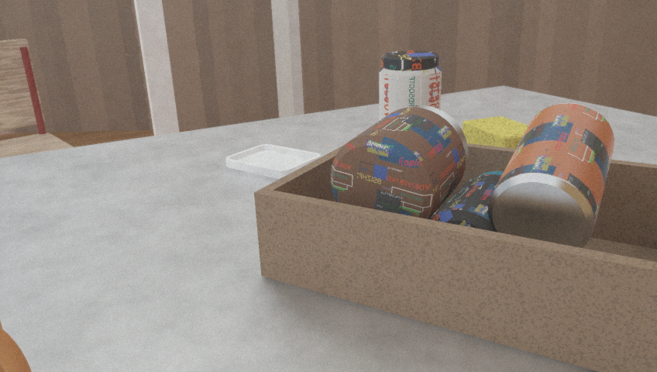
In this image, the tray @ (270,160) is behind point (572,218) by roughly 413mm.
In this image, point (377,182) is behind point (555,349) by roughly 66mm.
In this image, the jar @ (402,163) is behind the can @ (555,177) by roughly 56mm.
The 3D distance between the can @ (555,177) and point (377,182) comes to 127mm.
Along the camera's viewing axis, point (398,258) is 389mm out.
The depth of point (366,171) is 417mm.
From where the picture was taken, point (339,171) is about 430mm away.
